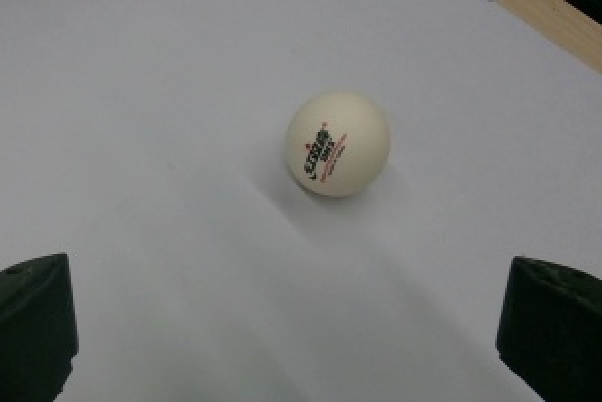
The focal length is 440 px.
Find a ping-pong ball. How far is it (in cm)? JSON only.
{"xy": [339, 135], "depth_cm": 15.2}
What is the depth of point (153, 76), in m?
0.20
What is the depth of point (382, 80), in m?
0.22
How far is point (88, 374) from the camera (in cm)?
13.7
